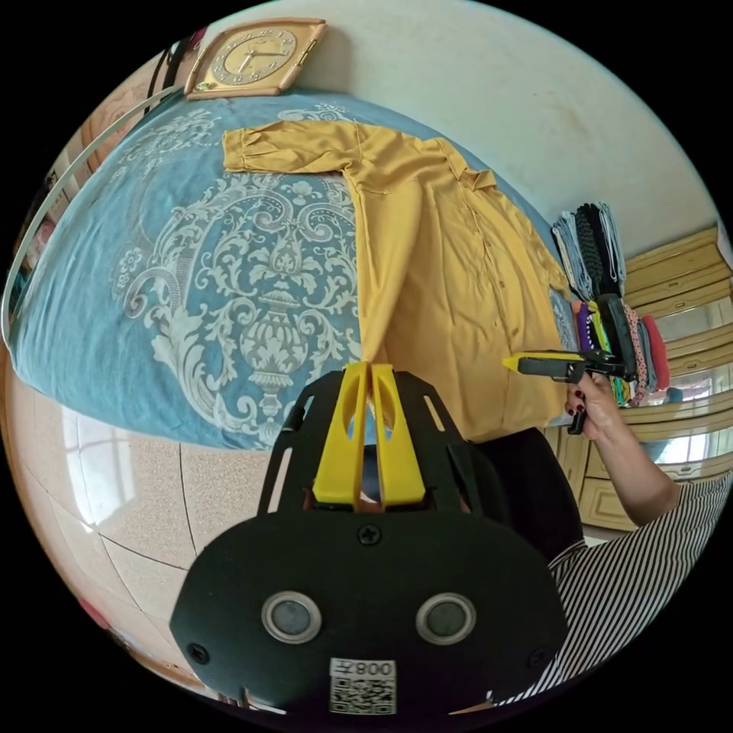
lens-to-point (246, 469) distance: 67.6 cm
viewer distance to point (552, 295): 55.5 cm
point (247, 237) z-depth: 22.6 cm
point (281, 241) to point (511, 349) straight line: 44.8 cm
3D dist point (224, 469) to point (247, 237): 78.0 cm
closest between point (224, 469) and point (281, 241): point (281, 241)
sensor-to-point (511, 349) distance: 37.8 cm
